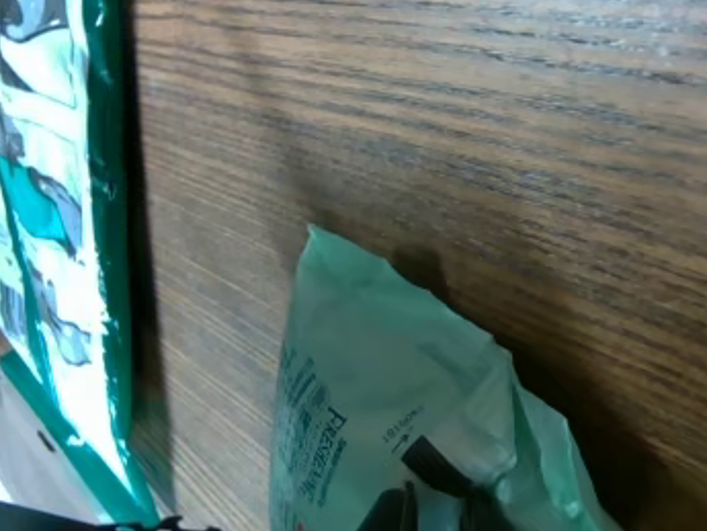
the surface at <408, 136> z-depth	109 mm.
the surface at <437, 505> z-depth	94 mm.
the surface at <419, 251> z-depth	114 mm.
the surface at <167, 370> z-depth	223 mm.
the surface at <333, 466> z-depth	110 mm.
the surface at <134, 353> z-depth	243 mm.
